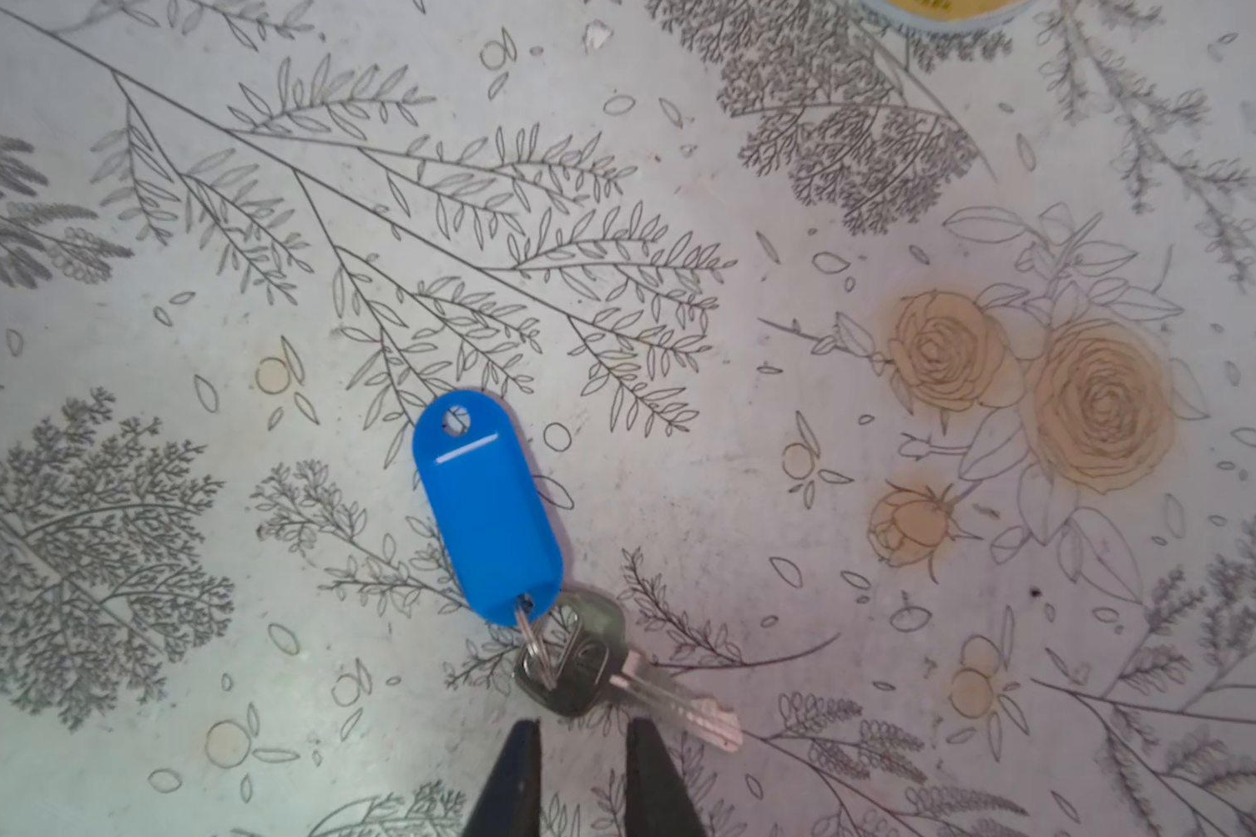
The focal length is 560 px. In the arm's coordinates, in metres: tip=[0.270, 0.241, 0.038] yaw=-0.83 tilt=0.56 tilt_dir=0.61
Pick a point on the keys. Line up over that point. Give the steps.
Keys: pixel (489, 512)
Where the gripper would land: (567, 698)
Offset right in the image ≈ -0.017 m
Offset up in the image ≈ 0.037 m
Image right, in the arm's axes = (cos(yaw), sin(yaw)) = (cos(-0.83), sin(-0.83)) = (0.675, -0.738)
Image up, in the arm's axes = (-sin(yaw), cos(yaw)) = (0.738, 0.675)
Move = offset right × image right + offset up × image up = -0.017 × (0.675, -0.738) + 0.037 × (0.738, 0.675) = (0.016, 0.038) m
New position = tip + move = (0.270, 0.241) + (0.016, 0.038) = (0.286, 0.279) m
Distance to move = √(0.016² + 0.038²) = 0.041 m
Lined up to begin with (within 0.02 m)? 0.041 ≥ 0.02, so no
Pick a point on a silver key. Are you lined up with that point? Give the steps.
Silver key: pixel (666, 702)
Where the gripper would land: (567, 698)
Offset right in the image ≈ 0.022 m
Offset up in the image ≈ -0.003 m
Image right, in the arm's axes = (cos(yaw), sin(yaw)) = (cos(-0.83), sin(-0.83)) = (0.675, -0.738)
Image up, in the arm's axes = (-sin(yaw), cos(yaw)) = (0.738, 0.675)
Move = offset right × image right + offset up × image up = 0.022 × (0.675, -0.738) + (-0.003) × (0.738, 0.675) = (0.013, -0.018) m
New position = tip + move = (0.270, 0.241) + (0.013, -0.018) = (0.283, 0.223) m
Distance to move = √(0.013² + (-0.018)²) = 0.022 m
Lined up (within 0.02 m)? 0.022 ≥ 0.02, so no
